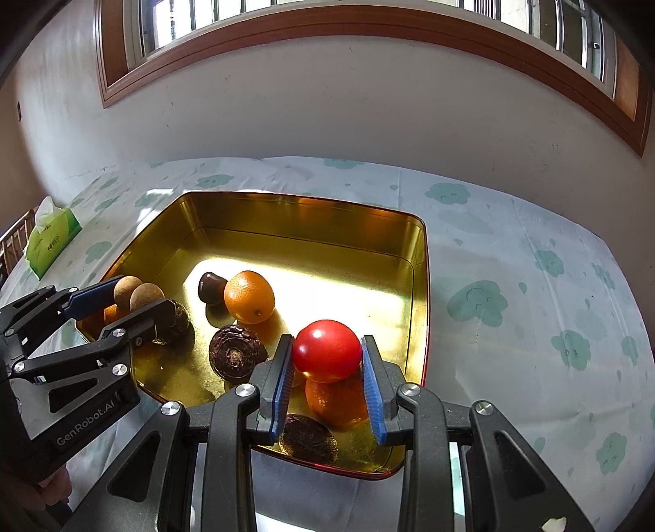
* **depth offset pixel x=236, y=192 relative to the dark wrinkled fruit seen at x=307, y=437:** 11.2 cm
* **depth to the smooth red tomato seen at x=328, y=348:** 10.1 cm
* **pixel x=376, y=477 distance from viewpoint:** 7.4 cm
* **pixel x=250, y=390 depth (from camera):** 7.5 cm
* **pixel x=487, y=208 z-depth:** 28.0 cm
* **closer one (pixel x=302, y=396, pixel x=424, y=109):** pixel x=302, y=396
* **pixel x=306, y=369 depth (from camera):** 10.2 cm
